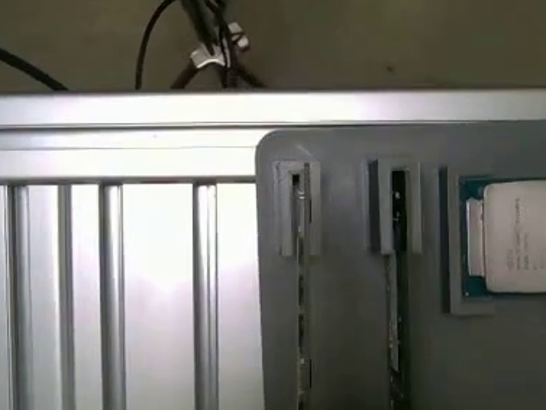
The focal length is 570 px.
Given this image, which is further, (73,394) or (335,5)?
(335,5)

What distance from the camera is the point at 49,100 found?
0.239 meters

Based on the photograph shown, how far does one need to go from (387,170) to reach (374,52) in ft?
3.071

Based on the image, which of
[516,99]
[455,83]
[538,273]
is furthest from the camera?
[455,83]

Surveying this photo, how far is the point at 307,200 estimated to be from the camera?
209mm

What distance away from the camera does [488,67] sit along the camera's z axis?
1092 millimetres

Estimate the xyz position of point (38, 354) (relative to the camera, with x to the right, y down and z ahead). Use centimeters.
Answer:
(-10.0, 6.4, 23.7)

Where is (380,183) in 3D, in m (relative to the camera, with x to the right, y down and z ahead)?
(0.039, -0.008, 0.210)

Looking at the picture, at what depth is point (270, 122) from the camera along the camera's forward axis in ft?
0.778

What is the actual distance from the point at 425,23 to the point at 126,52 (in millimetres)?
564

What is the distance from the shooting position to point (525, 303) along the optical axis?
0.227m

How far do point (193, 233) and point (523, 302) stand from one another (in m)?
0.137

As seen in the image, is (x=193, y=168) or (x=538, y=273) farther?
(x=193, y=168)

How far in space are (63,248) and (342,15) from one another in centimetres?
96.0

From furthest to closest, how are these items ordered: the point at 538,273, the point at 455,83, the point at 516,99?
the point at 455,83 > the point at 516,99 > the point at 538,273

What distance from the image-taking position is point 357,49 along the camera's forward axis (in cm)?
109.2

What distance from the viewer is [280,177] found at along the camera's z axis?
0.696 ft

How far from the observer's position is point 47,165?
0.781 feet

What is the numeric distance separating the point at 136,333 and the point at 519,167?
6.68 inches

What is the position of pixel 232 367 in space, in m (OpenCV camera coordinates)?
(-0.017, 0.069, 0.237)

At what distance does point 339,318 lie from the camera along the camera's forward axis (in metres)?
0.228

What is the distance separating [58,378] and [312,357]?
0.108 meters
